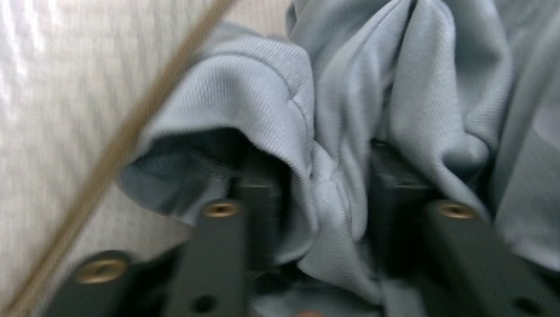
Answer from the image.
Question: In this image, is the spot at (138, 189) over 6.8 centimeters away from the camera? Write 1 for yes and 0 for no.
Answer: 1

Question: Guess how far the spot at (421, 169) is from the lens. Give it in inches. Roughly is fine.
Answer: 4 inches.

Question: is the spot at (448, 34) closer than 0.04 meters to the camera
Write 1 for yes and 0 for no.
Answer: 0

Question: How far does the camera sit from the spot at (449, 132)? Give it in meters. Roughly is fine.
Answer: 0.09 meters.

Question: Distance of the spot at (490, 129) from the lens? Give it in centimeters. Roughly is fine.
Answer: 9 centimeters.

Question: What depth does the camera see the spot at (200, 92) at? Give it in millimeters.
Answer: 88 millimeters.

